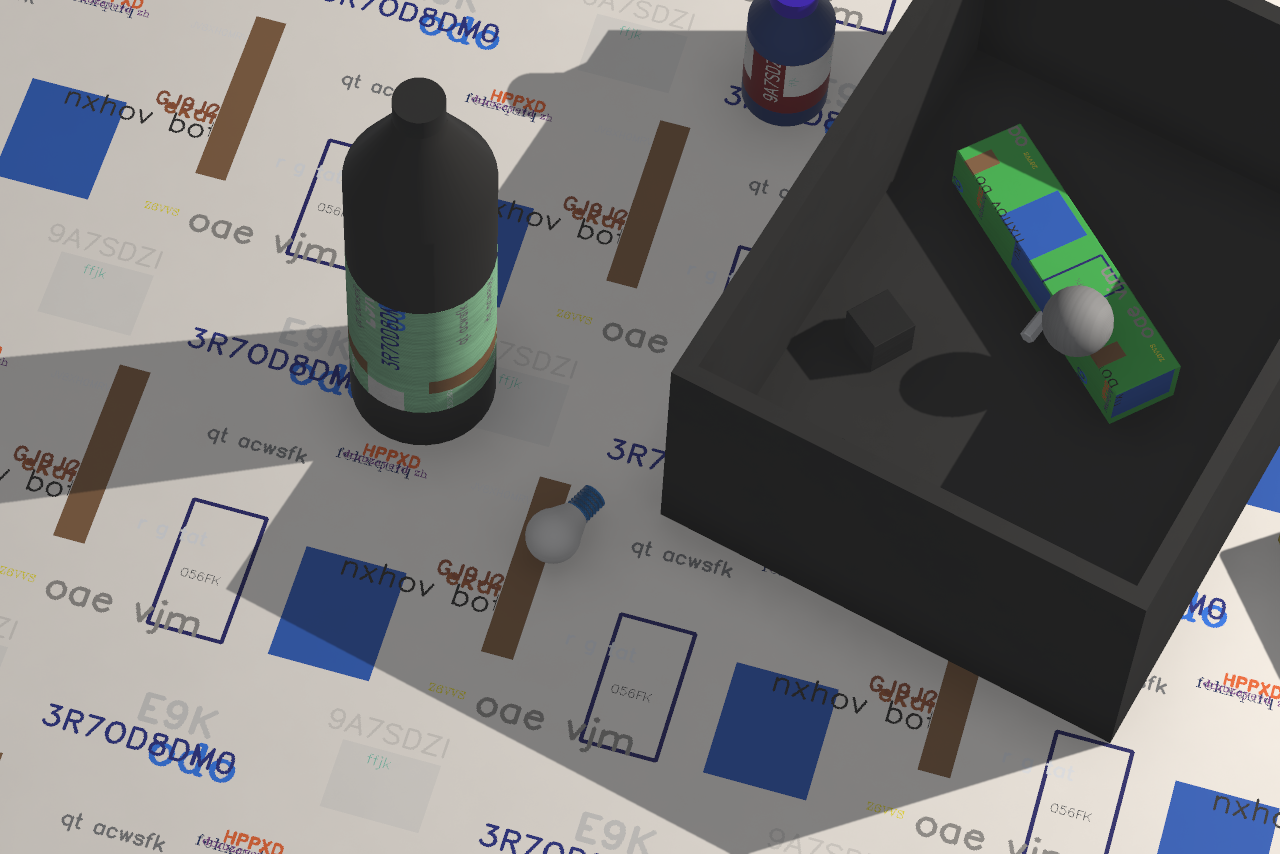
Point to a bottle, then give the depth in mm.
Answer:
(421, 269), 2705 mm

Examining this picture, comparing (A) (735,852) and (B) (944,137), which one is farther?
(B) (944,137)

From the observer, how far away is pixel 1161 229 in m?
2.970

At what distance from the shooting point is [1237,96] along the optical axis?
2.926 meters

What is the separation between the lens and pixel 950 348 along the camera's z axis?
2924 mm

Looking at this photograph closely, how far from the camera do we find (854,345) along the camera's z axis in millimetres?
2917

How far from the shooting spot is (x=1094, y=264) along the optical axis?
2914 mm

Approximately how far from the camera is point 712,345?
2729 mm

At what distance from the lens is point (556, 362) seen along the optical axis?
291.4 centimetres

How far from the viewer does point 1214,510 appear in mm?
2735

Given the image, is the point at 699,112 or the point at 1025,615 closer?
the point at 1025,615

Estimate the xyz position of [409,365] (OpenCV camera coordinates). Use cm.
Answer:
(-13.4, -3.6, 280.0)

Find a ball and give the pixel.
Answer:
[1077, 321]

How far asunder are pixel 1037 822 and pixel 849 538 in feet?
0.646

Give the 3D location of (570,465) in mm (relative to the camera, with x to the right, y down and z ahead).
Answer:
(-42, 23, 2880)

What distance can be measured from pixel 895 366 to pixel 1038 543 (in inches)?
10.77

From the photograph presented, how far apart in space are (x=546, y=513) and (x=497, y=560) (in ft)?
0.146

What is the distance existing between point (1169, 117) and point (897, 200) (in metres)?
0.177
